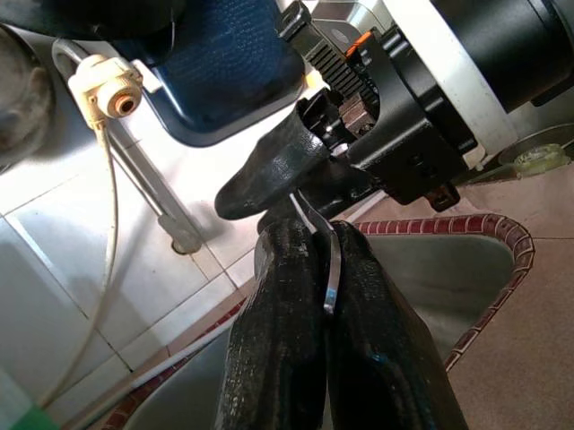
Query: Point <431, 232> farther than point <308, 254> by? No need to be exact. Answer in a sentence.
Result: Along the viewing axis, point <431, 232> lies beyond point <308, 254> by 314 mm.
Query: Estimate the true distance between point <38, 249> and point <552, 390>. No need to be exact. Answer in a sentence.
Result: The Euclidean distance from point <38, 249> to point <552, 390> measures 543 mm.
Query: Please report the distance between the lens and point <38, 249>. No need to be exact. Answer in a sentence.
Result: The distance between the lens and point <38, 249> is 468 mm.
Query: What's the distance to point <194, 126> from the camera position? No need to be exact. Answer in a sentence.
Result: The z-distance from the camera to point <194, 126> is 536 mm.
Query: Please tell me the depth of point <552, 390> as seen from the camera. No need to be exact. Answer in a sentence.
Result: Judging by eye, point <552, 390> is 156 mm from the camera.
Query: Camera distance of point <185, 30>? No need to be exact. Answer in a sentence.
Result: The estimated depth of point <185, 30> from the camera is 504 mm.
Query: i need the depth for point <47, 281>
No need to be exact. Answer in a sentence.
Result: Along the camera's viewing axis, point <47, 281> is 468 mm out.
